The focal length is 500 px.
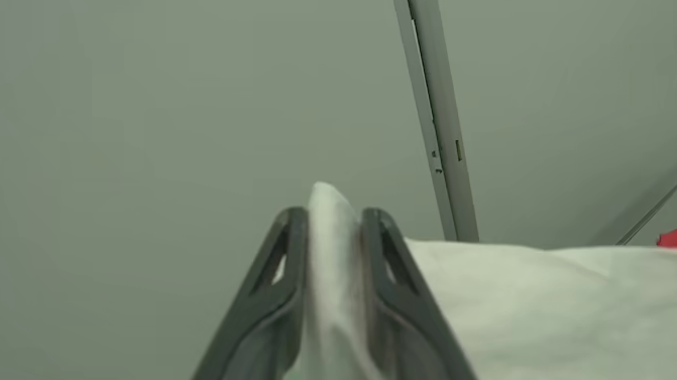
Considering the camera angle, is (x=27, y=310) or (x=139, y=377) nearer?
(x=27, y=310)

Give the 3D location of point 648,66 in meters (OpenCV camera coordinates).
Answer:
(0.732, -0.294, 1.167)

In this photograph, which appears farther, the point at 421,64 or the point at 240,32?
the point at 421,64

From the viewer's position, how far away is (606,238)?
3.705ft

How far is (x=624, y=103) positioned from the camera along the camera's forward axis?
110.8cm

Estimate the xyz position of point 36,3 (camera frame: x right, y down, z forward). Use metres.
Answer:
(-0.250, -0.156, 0.395)

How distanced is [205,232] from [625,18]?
3.367 feet

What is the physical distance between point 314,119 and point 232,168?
0.409 feet

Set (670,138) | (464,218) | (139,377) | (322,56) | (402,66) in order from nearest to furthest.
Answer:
(139,377), (322,56), (402,66), (464,218), (670,138)

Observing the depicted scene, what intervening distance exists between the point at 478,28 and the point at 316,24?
0.31m

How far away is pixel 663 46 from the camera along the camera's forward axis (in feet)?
3.98

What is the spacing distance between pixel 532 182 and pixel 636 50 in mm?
485

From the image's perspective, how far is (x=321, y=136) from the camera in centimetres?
61.1

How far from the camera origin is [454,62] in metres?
0.75

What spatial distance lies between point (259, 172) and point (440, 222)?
1.092 feet

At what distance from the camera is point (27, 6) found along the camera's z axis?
39.2 centimetres

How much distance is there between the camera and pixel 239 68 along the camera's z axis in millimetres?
526

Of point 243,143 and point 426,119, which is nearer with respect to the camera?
point 243,143

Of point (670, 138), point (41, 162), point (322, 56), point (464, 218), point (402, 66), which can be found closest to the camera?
point (41, 162)

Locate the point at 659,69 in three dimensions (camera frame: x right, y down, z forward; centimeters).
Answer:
(78.7, -29.8, 121.2)

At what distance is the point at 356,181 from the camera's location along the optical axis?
65.6 cm

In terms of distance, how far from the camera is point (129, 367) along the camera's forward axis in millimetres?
491

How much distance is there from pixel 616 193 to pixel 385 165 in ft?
2.40
